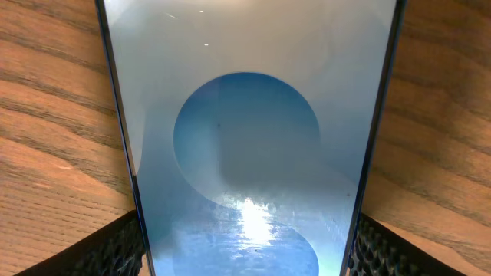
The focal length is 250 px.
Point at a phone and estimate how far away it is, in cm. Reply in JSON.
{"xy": [249, 77], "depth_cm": 7.1}
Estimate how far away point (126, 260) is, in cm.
8.6
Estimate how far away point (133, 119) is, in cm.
7.6
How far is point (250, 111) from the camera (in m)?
0.074
